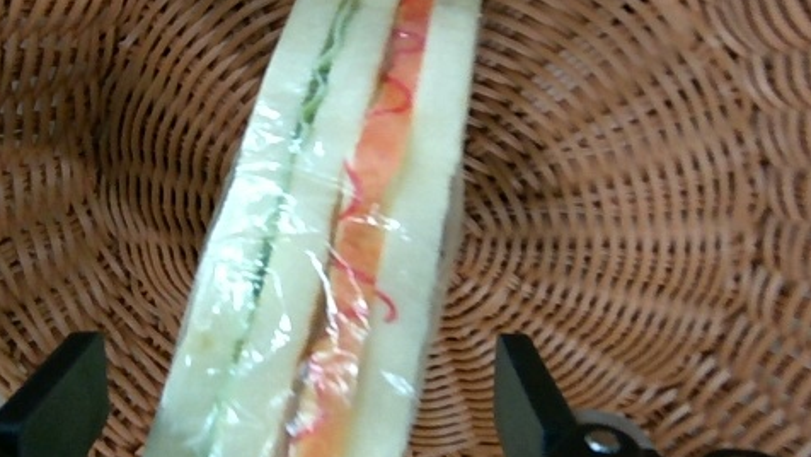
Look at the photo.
Which vertical adjustment, up or down in the camera picture, aims the jaws straight at the sandwich at (324, 261)? up
From the camera, how far is the sandwich at (324, 261) in centimeters? 14.2cm
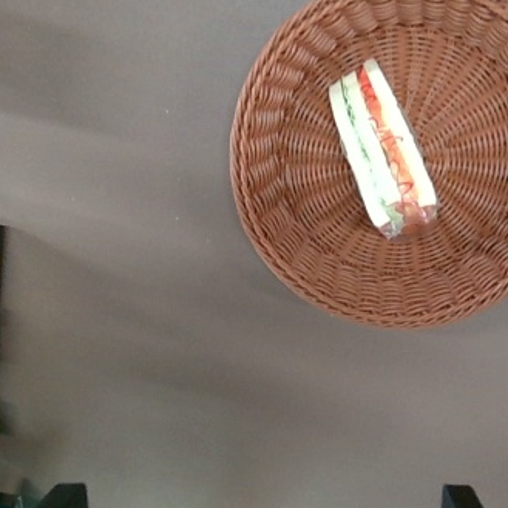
Which vertical adjustment, up or down in the camera picture, aims the jaws straight at the sandwich at (382, 150)? up
From the camera, how far is the sandwich at (382, 150) in centimeters? 45.7cm
